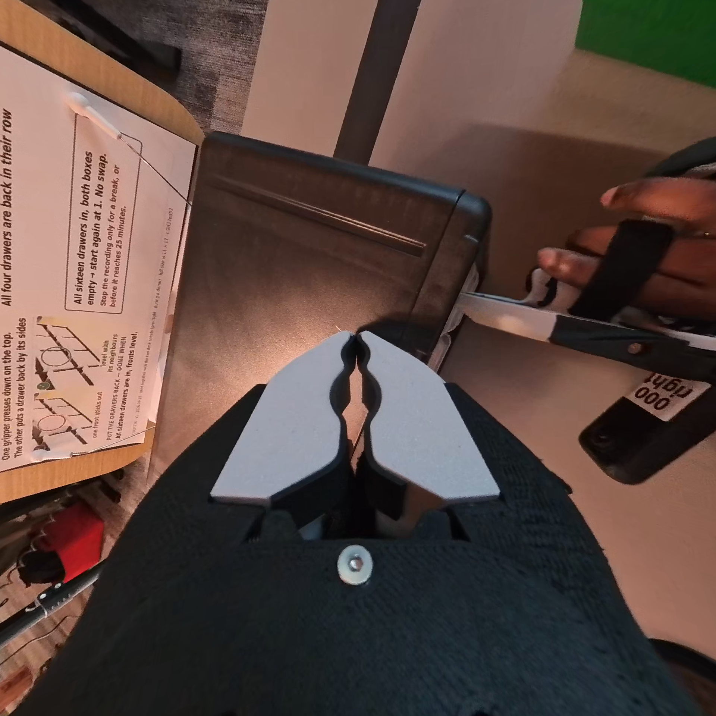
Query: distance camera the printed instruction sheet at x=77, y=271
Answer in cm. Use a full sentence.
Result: In this image, the depth of the printed instruction sheet at x=77, y=271 is roughly 21.2 centimetres.
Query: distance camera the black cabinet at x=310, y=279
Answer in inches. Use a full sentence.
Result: From where the picture was taken, the black cabinet at x=310, y=279 is about 6.0 inches away.
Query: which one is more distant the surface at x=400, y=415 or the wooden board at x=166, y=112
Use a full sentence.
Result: Of the surface at x=400, y=415 and the wooden board at x=166, y=112, the one farther from the camera is the wooden board at x=166, y=112.
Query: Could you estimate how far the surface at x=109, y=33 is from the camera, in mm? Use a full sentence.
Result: The surface at x=109, y=33 appears at a camera distance of 1205 millimetres.
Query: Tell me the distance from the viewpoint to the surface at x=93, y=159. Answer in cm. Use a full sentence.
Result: The depth of the surface at x=93, y=159 is 19.2 centimetres.
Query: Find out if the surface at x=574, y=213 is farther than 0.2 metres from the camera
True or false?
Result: true
